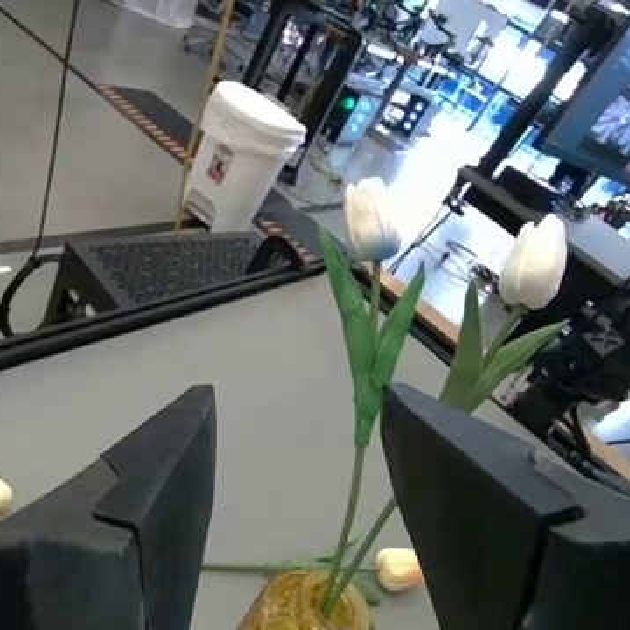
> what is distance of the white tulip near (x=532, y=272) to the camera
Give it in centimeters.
The depth is 28.1 cm.
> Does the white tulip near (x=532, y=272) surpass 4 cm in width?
No.
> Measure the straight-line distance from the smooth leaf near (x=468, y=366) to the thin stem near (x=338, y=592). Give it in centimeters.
Approximately 15.1 cm.
